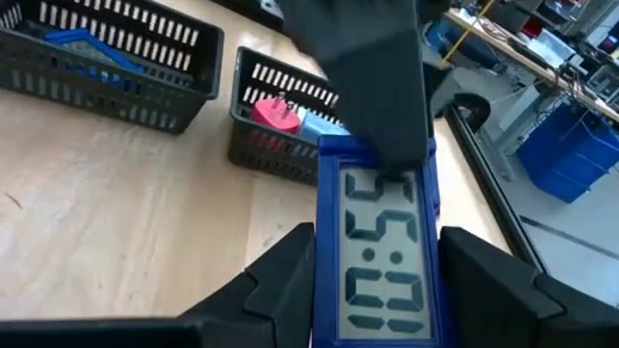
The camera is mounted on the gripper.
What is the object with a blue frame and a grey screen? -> It is a digital clock or timer.
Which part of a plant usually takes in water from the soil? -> The roots
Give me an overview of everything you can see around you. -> I'm holding a blue digital clock or timer above a light wooden tabletop. Two black slotted baskets sit on the table, one with a blue item inside and the other with pink and light blue items. Behind the table there is a cluttered workbench and a large blue bin on the floor.
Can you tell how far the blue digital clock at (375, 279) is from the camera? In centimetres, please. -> Approx. 9.1 cm
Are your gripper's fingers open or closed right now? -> They are closed around an object.
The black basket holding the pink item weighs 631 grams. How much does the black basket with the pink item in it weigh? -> It weighs 631 grams.
